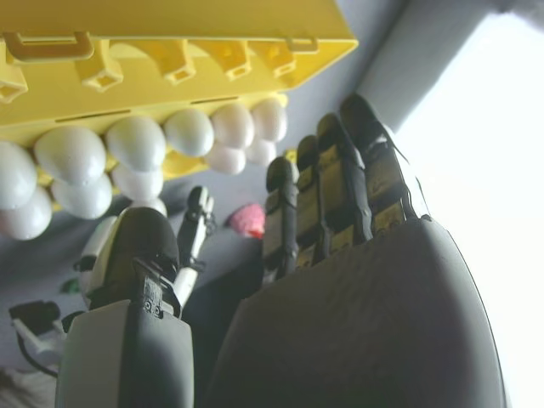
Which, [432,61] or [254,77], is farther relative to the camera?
[432,61]

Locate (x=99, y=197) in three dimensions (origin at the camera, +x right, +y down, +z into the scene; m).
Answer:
(-0.156, -0.015, 0.227)

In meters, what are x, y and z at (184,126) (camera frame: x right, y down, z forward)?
(-0.089, -0.075, 0.234)

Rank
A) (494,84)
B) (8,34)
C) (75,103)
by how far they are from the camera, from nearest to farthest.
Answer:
(8,34), (75,103), (494,84)

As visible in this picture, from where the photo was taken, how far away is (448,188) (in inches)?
16.56

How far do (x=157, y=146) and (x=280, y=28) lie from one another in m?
0.127

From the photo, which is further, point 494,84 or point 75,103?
point 494,84

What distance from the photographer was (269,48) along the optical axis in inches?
8.95

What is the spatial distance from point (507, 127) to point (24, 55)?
0.426 meters

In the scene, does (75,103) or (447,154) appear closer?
(75,103)

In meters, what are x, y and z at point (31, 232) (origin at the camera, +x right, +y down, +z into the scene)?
(-0.194, 0.012, 0.205)

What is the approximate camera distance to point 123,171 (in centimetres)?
23.8

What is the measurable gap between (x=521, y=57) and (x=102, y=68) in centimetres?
38.2

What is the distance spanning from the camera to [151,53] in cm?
17.4

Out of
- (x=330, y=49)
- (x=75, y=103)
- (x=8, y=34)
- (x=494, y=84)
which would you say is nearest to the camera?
(x=8, y=34)

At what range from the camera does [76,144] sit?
0.189 metres

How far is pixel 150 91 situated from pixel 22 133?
0.279ft

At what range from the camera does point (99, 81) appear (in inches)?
6.12

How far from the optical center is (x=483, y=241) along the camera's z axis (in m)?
0.418

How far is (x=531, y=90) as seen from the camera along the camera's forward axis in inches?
11.65

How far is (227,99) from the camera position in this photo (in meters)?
0.255

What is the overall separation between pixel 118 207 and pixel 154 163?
15.2 cm

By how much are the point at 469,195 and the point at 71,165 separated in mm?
460
